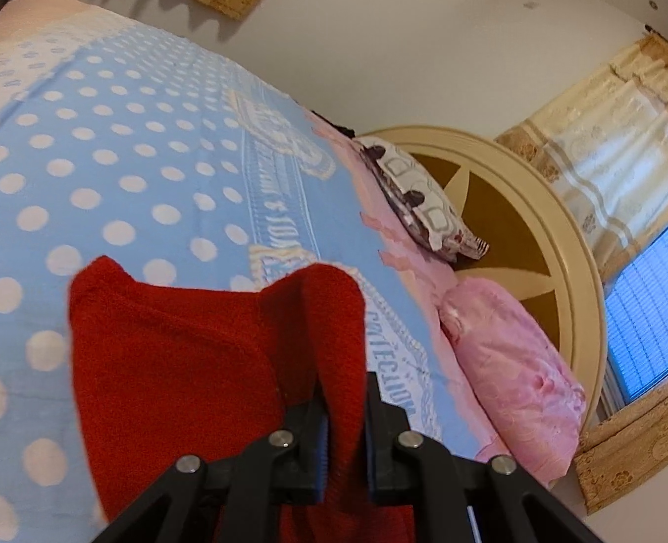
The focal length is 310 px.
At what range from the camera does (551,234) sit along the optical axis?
0.901 metres

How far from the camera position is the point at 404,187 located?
1.001 m

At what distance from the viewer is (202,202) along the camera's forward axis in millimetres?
315

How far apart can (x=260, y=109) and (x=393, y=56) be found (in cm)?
157.9

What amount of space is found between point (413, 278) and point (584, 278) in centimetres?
69.3

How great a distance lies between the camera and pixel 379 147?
1.115 meters

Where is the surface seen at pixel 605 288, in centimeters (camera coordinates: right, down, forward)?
(97.9, 2.8, 76.5)

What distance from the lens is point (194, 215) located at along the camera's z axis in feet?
0.963

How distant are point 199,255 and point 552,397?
0.761m

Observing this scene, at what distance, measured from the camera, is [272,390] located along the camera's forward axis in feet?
0.492

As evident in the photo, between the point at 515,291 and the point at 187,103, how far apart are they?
1.129 meters

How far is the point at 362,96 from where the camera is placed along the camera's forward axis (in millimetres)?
1828

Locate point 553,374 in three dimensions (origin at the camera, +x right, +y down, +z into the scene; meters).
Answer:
(0.543, 0.241, 0.571)

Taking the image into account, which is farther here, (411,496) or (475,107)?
(475,107)

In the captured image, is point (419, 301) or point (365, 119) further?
point (365, 119)

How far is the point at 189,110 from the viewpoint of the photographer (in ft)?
1.375

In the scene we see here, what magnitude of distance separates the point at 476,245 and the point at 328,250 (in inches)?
32.48

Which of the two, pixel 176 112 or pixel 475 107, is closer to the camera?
pixel 176 112

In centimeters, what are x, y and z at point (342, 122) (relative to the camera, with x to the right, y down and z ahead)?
(4.8, -101.6, 187.8)

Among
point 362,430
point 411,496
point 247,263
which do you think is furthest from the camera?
point 247,263

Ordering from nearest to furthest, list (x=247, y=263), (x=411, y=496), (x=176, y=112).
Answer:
(x=411, y=496) → (x=247, y=263) → (x=176, y=112)

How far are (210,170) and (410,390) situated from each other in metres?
0.407

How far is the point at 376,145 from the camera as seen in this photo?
112.1 centimetres
